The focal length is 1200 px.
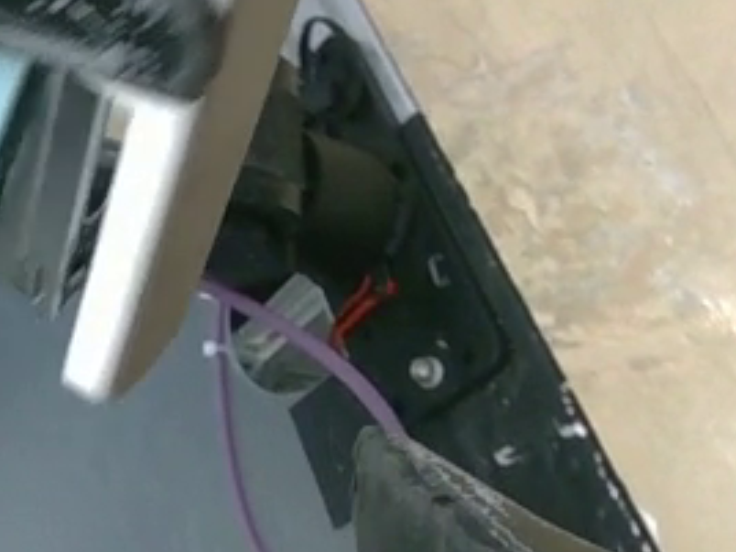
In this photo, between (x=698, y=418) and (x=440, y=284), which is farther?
(x=440, y=284)

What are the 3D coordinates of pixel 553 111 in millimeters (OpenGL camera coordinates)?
(72, 68, -528)

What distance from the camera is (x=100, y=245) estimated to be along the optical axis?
0.577 ft

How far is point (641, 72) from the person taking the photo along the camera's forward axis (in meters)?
0.50

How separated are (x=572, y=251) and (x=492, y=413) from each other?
0.07m

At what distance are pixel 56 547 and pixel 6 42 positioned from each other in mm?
588

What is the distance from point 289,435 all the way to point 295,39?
0.21m

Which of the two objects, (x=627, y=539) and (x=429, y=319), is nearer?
(x=627, y=539)

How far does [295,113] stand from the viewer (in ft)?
1.61

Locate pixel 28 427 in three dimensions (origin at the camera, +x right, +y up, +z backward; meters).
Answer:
(-0.215, -0.096, -0.733)

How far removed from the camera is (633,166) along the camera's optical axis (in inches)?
19.59

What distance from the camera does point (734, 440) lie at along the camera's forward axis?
17.71 inches

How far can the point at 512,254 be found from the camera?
526mm

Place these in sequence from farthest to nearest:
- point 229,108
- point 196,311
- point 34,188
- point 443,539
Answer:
point 196,311 > point 34,188 > point 229,108 > point 443,539

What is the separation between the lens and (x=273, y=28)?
158 millimetres

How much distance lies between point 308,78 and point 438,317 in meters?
0.15

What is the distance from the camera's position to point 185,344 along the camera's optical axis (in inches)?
25.44

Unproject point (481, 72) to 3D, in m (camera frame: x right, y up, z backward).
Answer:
(0.046, 0.089, -0.556)

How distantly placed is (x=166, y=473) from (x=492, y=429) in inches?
8.04

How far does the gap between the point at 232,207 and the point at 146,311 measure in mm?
287

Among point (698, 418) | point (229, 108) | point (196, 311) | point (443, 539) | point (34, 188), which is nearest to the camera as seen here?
point (443, 539)

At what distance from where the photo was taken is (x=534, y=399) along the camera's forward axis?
0.50m

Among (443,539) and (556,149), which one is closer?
(443,539)
